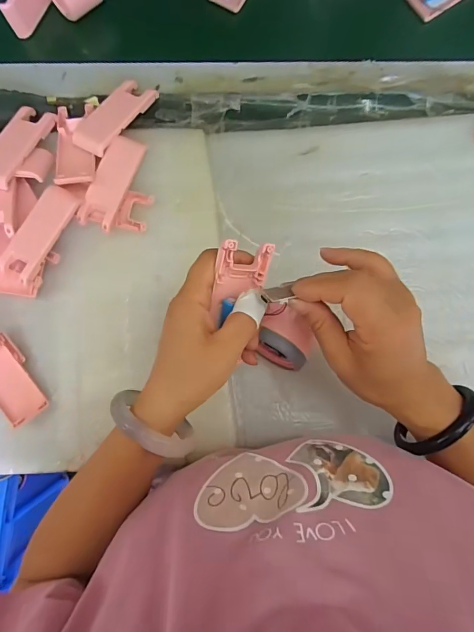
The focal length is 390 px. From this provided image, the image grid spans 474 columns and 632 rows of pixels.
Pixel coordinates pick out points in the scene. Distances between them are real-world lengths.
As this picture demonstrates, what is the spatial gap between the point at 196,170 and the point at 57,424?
0.978 feet

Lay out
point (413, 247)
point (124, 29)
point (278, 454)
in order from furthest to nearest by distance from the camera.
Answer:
point (124, 29) → point (413, 247) → point (278, 454)

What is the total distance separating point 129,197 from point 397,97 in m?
0.314

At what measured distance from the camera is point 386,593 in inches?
7.92

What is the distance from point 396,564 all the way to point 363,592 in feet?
0.084

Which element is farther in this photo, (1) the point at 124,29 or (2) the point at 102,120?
(1) the point at 124,29

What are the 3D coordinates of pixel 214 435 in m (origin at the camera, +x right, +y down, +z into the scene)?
(-0.022, 0.118, 0.379)

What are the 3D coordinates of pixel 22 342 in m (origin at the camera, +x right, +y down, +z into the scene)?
(-0.220, 0.027, 0.385)

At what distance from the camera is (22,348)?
0.384 meters

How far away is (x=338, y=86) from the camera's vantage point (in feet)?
1.436

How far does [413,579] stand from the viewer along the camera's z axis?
20.5cm

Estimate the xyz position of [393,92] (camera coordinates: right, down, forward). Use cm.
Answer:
(17.1, -24.4, 44.2)

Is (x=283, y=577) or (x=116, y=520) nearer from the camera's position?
(x=283, y=577)

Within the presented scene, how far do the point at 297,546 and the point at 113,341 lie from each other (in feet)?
0.838

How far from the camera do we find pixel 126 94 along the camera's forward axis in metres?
0.420

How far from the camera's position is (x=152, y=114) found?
1.395 ft

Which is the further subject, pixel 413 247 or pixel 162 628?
pixel 413 247

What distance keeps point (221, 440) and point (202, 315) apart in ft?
0.551

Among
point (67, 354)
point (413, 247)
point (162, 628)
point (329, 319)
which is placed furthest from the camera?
point (413, 247)

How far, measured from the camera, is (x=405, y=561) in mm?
214

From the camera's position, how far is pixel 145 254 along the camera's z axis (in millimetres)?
400

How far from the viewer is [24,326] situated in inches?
15.26

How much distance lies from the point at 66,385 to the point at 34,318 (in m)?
0.078
